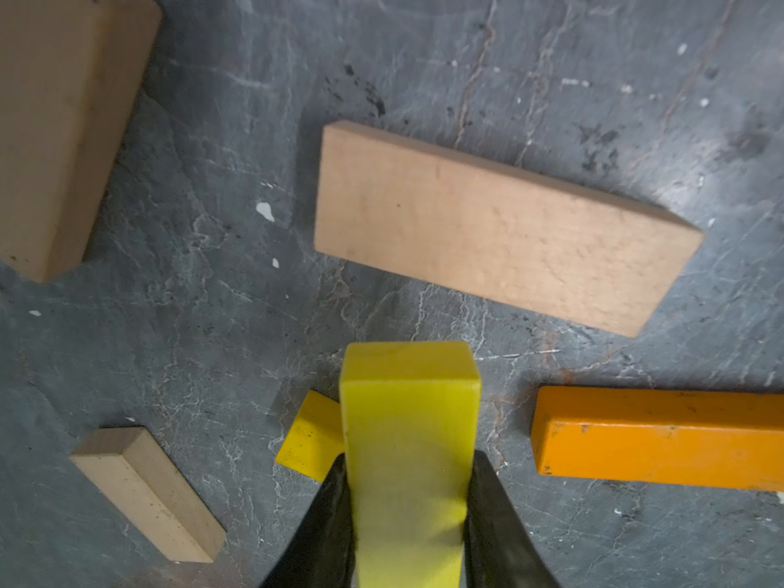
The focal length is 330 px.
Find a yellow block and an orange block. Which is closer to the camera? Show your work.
Yellow block: pixel (410, 387), depth: about 6.7 cm
Orange block: pixel (769, 442), depth: about 9.9 cm
Comparison: 6.7 < 9.9
Closer: yellow block
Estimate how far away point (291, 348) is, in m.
0.123
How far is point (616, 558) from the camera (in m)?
0.164
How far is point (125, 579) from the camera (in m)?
0.255
